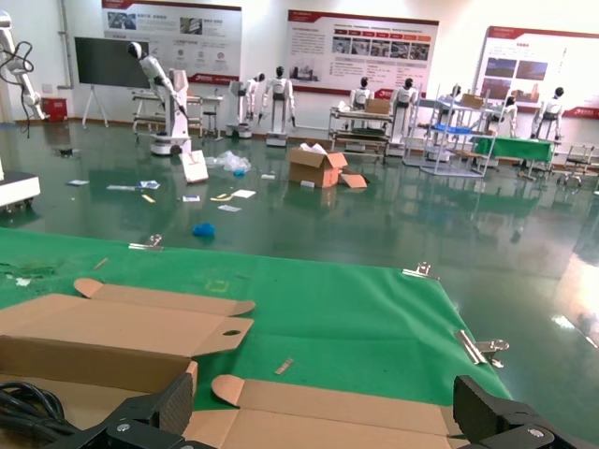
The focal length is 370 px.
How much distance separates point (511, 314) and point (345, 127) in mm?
5275

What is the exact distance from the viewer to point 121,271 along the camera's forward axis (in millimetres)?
692

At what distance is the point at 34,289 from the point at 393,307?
616mm

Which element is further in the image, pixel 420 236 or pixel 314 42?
pixel 314 42

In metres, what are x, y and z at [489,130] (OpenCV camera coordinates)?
(3.237, -1.659, 6.254)

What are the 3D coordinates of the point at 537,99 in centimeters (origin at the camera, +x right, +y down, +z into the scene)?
(408.2, -220.4, 626.9)

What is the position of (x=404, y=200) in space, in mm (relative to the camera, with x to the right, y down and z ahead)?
(1219, -311, 4332)

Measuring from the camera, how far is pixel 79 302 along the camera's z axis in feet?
1.865

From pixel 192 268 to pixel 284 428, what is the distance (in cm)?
41.6

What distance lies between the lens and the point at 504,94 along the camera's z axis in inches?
249.52

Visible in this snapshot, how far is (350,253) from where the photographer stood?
2769 mm

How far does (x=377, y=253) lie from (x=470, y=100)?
4407 mm

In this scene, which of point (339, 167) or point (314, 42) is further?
point (314, 42)

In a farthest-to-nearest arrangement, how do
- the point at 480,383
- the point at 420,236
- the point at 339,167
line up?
the point at 339,167, the point at 420,236, the point at 480,383

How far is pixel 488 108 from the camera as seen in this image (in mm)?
6134

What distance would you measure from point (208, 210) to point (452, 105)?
15.163ft

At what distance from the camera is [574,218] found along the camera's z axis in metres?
4.208

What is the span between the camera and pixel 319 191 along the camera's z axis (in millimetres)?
4351

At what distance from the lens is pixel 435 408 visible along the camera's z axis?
1.441 ft

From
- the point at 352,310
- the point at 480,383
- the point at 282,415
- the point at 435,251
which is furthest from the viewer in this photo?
the point at 435,251

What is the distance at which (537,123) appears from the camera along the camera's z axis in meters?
6.307

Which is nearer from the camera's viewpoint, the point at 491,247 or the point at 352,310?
the point at 352,310

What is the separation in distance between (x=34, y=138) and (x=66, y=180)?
270.6 centimetres
